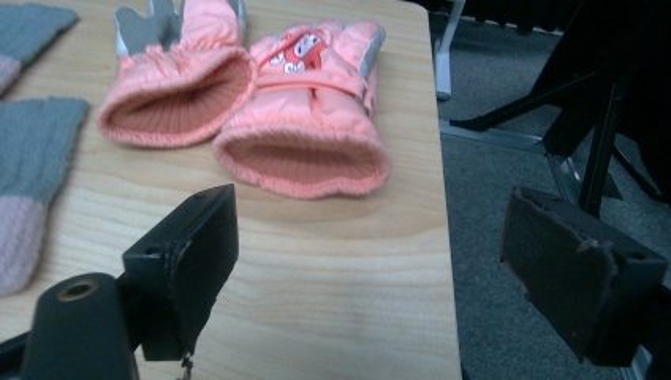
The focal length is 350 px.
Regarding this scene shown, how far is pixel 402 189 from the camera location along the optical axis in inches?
8.82

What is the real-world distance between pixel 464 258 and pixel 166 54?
2.860ft

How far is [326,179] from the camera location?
204mm

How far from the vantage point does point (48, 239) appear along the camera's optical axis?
0.579 feet

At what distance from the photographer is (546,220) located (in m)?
0.076

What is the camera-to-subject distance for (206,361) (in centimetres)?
14.6

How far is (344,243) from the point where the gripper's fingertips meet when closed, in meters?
0.083

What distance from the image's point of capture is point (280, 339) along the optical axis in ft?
0.509

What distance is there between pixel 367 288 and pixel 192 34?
0.216m

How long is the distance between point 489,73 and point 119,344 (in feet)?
5.767

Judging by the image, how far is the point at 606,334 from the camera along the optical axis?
64mm

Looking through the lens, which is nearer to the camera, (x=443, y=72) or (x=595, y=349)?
(x=595, y=349)

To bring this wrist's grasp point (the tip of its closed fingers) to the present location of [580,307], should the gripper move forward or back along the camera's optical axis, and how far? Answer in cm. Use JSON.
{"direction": "back", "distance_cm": 4.5}

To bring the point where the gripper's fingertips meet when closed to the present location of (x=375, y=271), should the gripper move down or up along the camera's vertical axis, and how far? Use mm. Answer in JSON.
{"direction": "down", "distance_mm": 37}

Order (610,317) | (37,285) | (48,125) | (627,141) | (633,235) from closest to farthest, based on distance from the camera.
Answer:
(610,317) → (37,285) → (48,125) → (633,235) → (627,141)

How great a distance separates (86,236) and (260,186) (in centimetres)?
9.5

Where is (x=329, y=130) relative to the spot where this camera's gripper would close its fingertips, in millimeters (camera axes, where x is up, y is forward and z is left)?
(36, 59, 11)

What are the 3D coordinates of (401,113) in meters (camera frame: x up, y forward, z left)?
(0.062, 0.279, -0.054)

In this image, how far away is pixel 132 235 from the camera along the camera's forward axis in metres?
0.183

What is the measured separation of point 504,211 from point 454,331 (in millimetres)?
987

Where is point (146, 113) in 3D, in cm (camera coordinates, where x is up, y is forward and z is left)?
(4.7, 21.1, 11.6)

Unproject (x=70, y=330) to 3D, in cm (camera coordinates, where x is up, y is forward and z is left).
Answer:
(-2.1, 5.1, 3.9)

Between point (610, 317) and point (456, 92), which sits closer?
point (610, 317)

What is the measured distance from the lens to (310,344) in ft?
0.509

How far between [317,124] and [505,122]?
4.353 feet

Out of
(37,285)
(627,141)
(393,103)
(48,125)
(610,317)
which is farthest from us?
(627,141)
